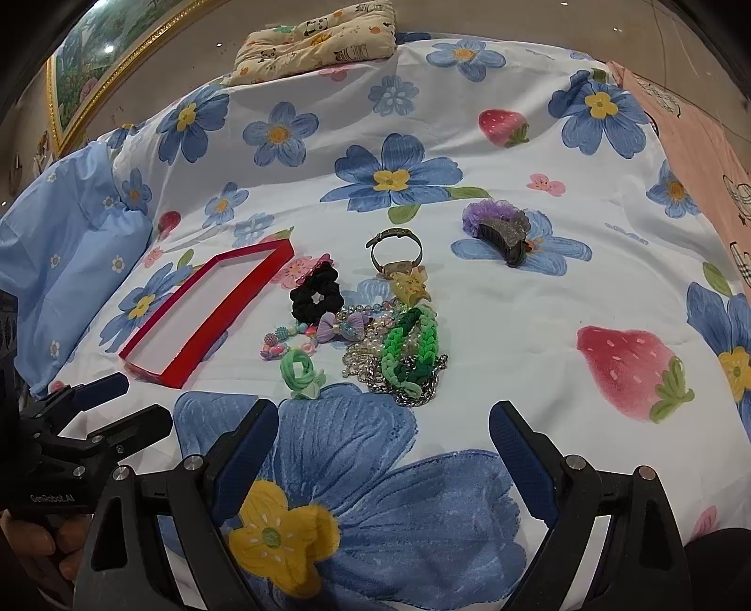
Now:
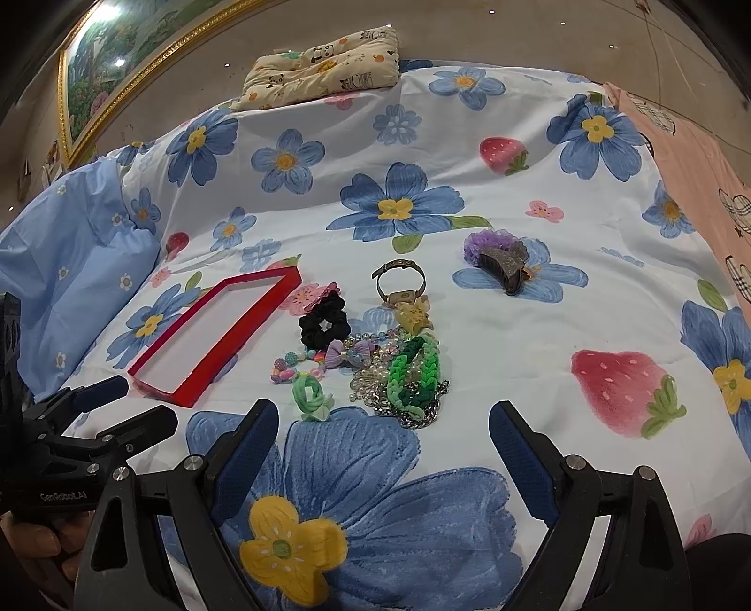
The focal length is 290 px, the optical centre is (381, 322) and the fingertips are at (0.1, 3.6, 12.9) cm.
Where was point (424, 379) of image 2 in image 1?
[421, 353]
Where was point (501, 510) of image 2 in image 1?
[504, 497]
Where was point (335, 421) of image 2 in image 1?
[326, 399]
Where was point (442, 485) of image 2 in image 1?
[441, 469]
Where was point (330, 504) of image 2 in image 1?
[321, 489]
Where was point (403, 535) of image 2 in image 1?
[400, 523]
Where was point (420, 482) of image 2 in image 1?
[417, 467]
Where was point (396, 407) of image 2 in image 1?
[391, 383]
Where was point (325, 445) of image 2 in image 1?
[315, 425]
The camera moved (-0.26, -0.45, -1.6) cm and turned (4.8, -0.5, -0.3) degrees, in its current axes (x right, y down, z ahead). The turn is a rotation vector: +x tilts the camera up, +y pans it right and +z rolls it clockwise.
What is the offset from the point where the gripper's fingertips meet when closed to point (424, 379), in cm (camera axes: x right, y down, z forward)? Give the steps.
Match in image 1: (421, 353)
Lens distortion: small
Corrected for the turn = (421, 353) rotated by (-4.8, 0.5, 0.3) degrees = (424, 378)
Shift in y = 378 - 379 = -1 px, too small to triangulate
Depth ≈ 23.0 cm
Right of the camera = (x - centre x) × depth / focal length = (424 - 381) × 23.0 / 290 = 3.4 cm
Down from the camera = (y - centre y) × depth / focal length = (379 - 322) × 23.0 / 290 = 4.5 cm
From the fingertips = (right, down, depth) - fingertips = (3.4, 4.5, 23.0) - (0.1, 3.6, 12.9) = (3.3, 0.9, 10.1) cm
Between the fingers? no
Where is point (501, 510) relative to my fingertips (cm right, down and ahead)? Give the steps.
Match in image 1: (504, 497)
Lens distortion: too large to triangulate
Depth ≈ 13.4 cm
Right of the camera ≈ 7.1 cm
Down from the camera ≈ 11.1 cm
From the fingertips = (right, down, depth) - fingertips = (7.1, 11.1, 13.4) - (0.1, 3.6, 12.9) = (7.0, 7.5, 0.5) cm
Between the fingers? no
